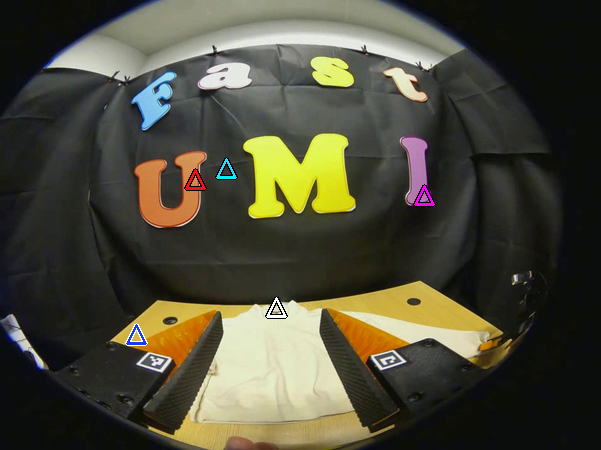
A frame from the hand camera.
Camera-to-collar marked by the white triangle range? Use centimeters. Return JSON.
{"value_cm": 58.8}

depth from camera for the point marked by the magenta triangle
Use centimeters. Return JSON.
{"value_cm": 65.0}

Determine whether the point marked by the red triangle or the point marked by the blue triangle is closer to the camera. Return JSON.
{"value": "point marked by the blue triangle"}

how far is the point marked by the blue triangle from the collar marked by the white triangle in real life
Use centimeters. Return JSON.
{"value_cm": 46.8}

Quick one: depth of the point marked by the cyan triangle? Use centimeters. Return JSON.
{"value_cm": 59.0}

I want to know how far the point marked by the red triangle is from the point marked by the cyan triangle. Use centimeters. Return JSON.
{"value_cm": 12.0}

